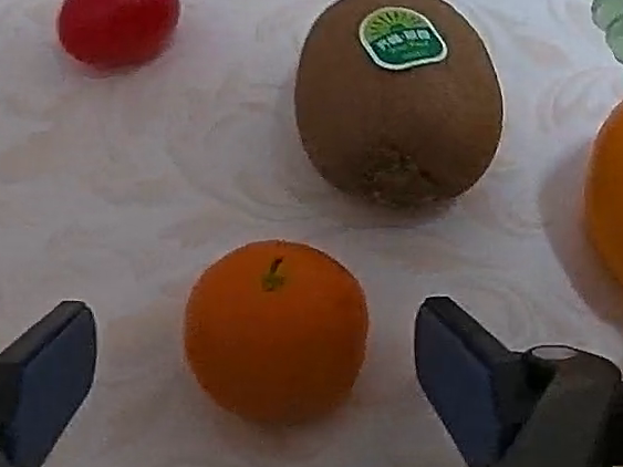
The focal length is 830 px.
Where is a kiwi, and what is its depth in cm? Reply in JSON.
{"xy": [398, 96], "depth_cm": 17.8}
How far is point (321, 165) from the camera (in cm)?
18.9
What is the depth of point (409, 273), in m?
0.187
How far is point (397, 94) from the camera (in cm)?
17.8
